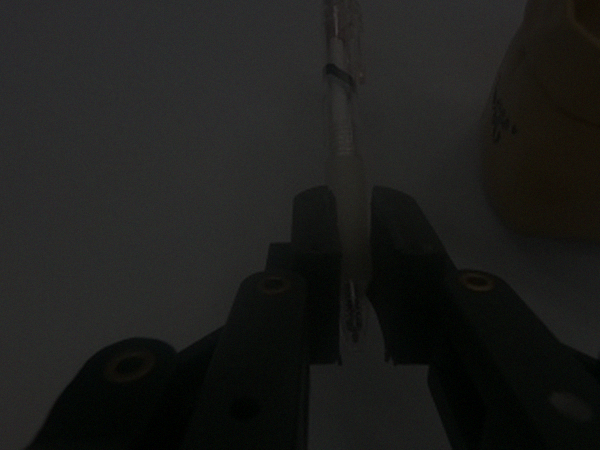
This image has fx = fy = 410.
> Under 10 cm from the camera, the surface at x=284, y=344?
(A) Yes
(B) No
A
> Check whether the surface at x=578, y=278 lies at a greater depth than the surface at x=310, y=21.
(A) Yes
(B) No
B
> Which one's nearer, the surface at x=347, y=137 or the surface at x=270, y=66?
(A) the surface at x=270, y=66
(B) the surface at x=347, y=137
B
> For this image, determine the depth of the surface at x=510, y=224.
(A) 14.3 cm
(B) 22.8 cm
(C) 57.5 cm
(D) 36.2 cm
A
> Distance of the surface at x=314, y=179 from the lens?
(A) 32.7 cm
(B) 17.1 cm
B
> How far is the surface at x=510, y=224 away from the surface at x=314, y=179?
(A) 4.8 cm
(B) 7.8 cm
B
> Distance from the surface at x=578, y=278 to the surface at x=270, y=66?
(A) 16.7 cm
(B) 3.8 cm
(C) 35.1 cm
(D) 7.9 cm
A
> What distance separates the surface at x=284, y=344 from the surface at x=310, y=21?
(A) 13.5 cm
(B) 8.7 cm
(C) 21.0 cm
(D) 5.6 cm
C
